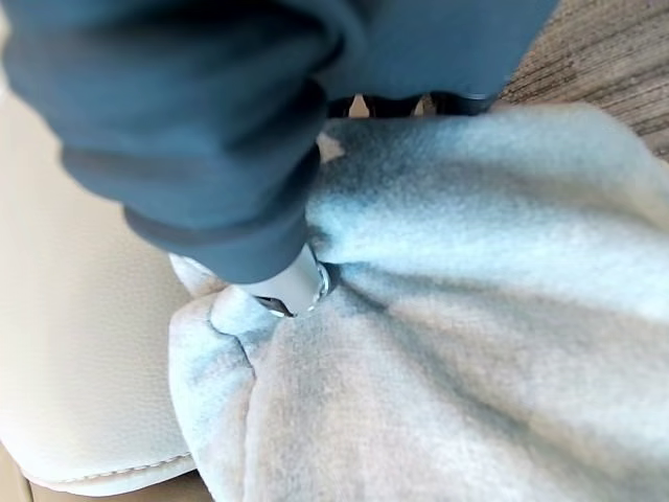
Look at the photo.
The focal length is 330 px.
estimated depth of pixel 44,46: 4cm
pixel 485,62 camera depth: 6cm
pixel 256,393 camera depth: 10cm
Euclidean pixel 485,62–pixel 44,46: 7cm
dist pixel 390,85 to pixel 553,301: 6cm
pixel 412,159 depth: 8cm
